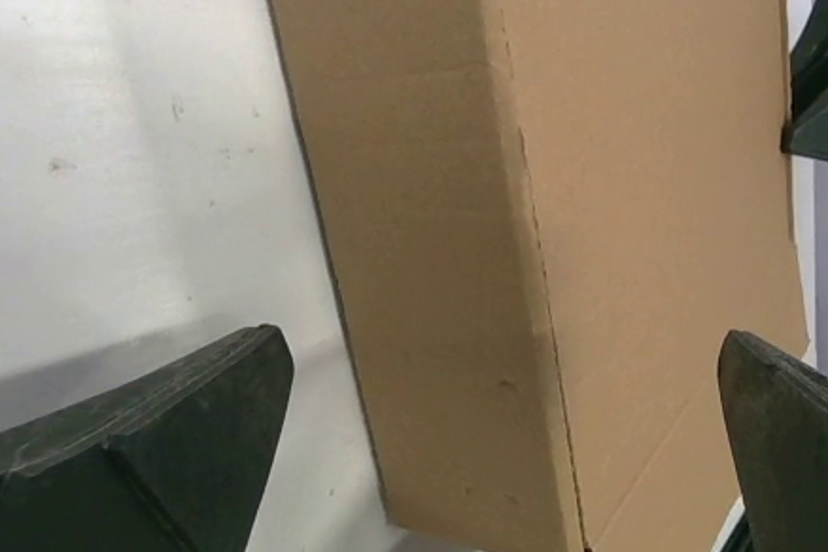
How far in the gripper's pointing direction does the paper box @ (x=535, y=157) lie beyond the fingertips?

The approach-axis offset between the TCP and the paper box @ (x=535, y=157) is 3.8 centimeters.

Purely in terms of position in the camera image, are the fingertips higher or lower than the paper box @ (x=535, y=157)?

In the camera image, the fingertips appear lower than the paper box @ (x=535, y=157).

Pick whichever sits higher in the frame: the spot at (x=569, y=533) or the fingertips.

The fingertips are higher in the frame.

